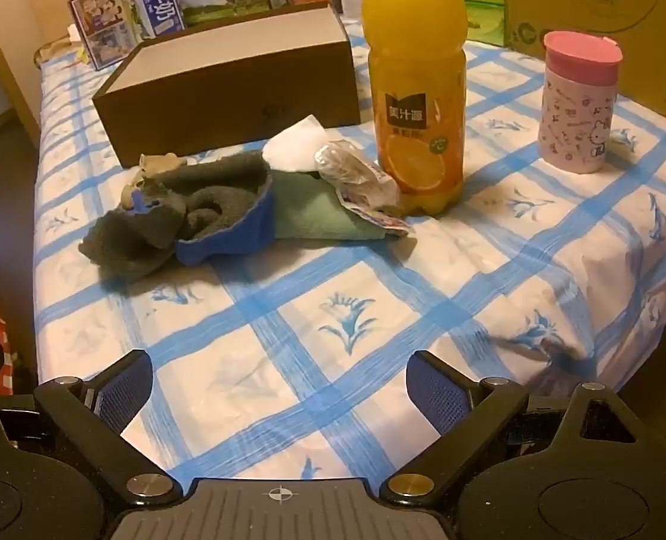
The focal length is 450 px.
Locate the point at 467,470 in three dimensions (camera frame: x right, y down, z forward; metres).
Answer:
(0.024, 0.035, 0.069)

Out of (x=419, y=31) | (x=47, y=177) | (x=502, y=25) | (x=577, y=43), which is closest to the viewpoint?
(x=419, y=31)

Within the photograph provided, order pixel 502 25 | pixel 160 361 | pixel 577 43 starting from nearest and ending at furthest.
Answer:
1. pixel 160 361
2. pixel 577 43
3. pixel 502 25

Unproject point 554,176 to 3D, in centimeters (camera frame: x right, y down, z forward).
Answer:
(24.6, -9.8, 43.8)

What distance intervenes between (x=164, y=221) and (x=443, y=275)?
24.1 cm

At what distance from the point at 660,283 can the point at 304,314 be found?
0.399 meters

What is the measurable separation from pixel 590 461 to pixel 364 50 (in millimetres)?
815

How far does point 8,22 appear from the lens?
1286 millimetres

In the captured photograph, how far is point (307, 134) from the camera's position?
1.346ft

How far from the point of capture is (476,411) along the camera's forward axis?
0.286ft

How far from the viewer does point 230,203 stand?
387 mm

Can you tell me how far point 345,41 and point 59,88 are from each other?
906 millimetres

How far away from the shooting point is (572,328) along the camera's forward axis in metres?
0.329

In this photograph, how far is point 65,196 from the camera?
1.796ft

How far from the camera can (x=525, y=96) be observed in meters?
0.563

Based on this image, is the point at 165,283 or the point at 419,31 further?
the point at 165,283

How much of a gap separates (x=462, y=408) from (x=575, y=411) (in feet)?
0.110

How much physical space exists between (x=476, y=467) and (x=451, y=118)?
1.101 ft

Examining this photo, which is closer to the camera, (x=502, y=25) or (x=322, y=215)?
(x=322, y=215)

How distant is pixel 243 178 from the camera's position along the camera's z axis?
1.283 ft

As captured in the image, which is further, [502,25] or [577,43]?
[502,25]

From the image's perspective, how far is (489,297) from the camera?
331mm

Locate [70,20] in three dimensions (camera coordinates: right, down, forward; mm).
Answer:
(-1064, -1038, 1392)
